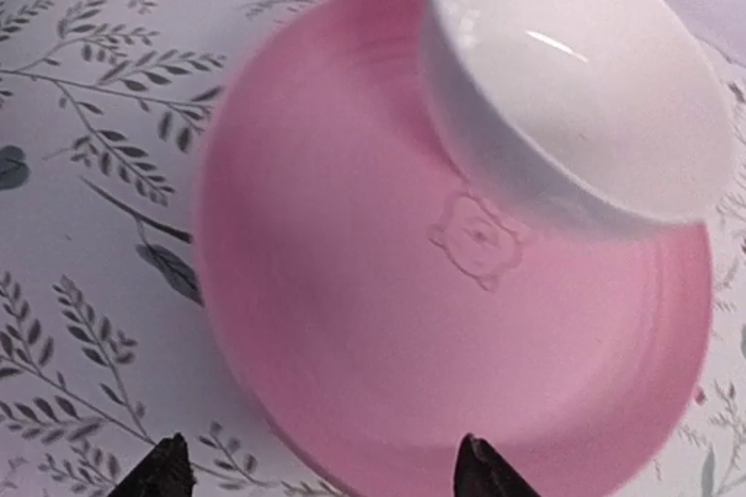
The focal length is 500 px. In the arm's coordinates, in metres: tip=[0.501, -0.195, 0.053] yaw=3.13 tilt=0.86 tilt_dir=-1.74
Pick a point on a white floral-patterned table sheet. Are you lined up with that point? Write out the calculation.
White floral-patterned table sheet: pixel (38, 343)
Spot straight below the gripper: (294, 447)
Error right in the image ≈ -0.082 m
Error up in the image ≈ 0.026 m
Image right, in the arm's axes = (cos(yaw), sin(yaw)) = (cos(3.13), sin(3.13)) = (-1.000, 0.012)
Image up, in the arm's axes = (-sin(yaw), cos(yaw)) = (-0.012, -1.000)
Move = error right × image right + error up × image up = -0.082 × (-1.000, 0.012) + 0.026 × (-0.012, -1.000) = (0.082, -0.027) m
Goal = tip + move = (0.501, -0.195) + (0.082, -0.027) = (0.583, -0.222) m
Distance to move = √(0.082² + (-0.027)²) = 0.086 m
Lined up (within 0.02 m)? 0.086 ≥ 0.02, so no
